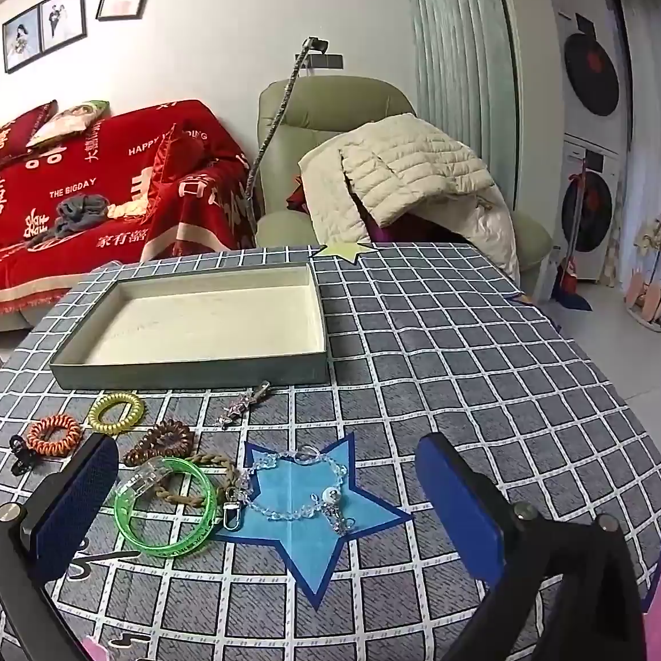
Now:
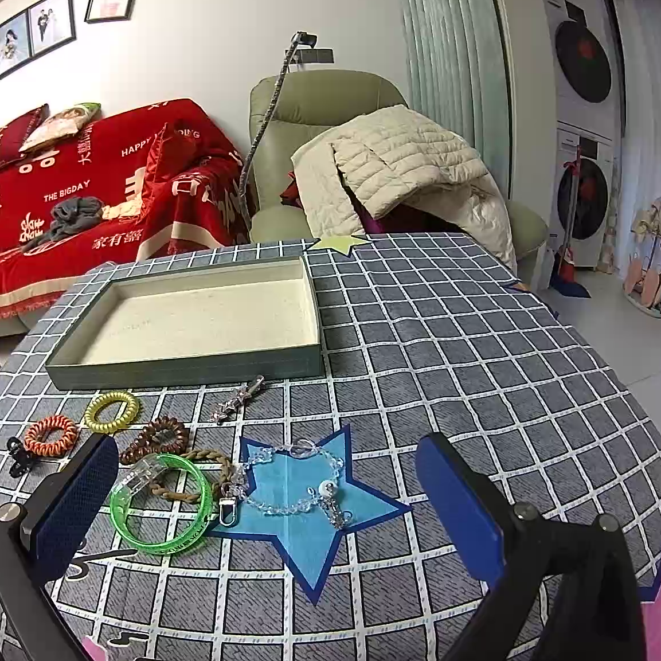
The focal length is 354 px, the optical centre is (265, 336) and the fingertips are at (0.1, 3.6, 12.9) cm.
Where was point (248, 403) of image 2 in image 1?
[253, 408]
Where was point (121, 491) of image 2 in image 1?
[125, 493]
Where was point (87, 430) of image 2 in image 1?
[90, 431]
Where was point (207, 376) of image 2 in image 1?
[213, 380]
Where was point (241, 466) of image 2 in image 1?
[245, 471]
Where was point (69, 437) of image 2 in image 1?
[72, 436]
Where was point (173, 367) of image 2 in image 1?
[179, 370]
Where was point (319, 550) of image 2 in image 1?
[321, 556]
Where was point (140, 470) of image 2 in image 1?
[144, 472]
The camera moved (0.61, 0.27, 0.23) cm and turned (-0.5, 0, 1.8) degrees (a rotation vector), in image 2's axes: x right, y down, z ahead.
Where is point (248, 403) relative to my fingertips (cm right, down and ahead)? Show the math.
Same point in image 1: (253, 408)
Lens distortion: small
With the camera's turn undone = (253, 408) rotated by (0.5, 0, -1.8) degrees = (255, 405)
Parallax in x = 255 - 248 = 7 px, too small to triangulate
Depth ≈ 30.6 cm
Right of the camera = (x - centre x) × depth / focal length = (248 - 265) × 30.6 / 354 = -1.5 cm
Down from the camera = (y - centre y) × depth / focal length = (403 - 336) × 30.6 / 354 = 5.8 cm
From the fingertips = (right, down, depth) - fingertips = (-1.5, 5.8, 30.6) - (0.1, 3.6, 12.9) = (-1.6, 2.2, 17.7) cm
Between the fingers? no
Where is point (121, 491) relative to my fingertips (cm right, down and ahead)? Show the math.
Same point in image 1: (125, 493)
Lens distortion: too large to triangulate
Depth ≈ 22.3 cm
Right of the camera ≈ -10.4 cm
Down from the camera ≈ 11.2 cm
From the fingertips = (right, down, depth) - fingertips = (-10.4, 11.2, 22.3) - (0.1, 3.6, 12.9) = (-10.5, 7.6, 9.4) cm
Between the fingers? no
